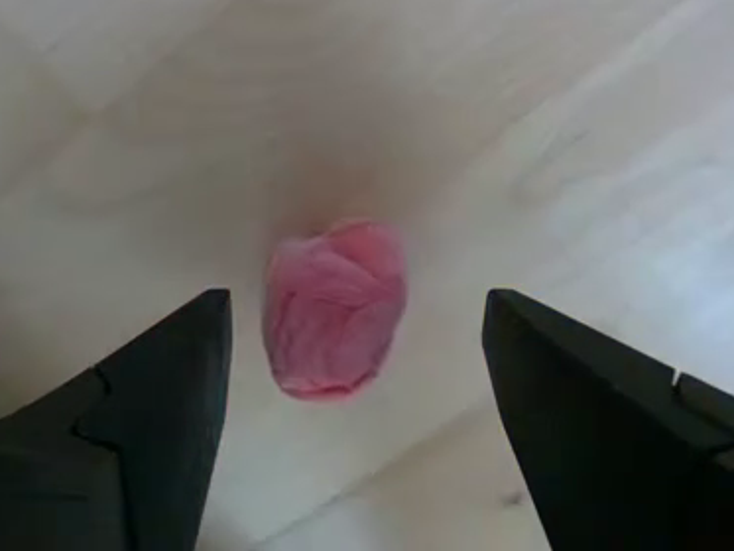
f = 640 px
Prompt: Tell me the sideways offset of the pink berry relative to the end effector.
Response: 0.002 meters to the left

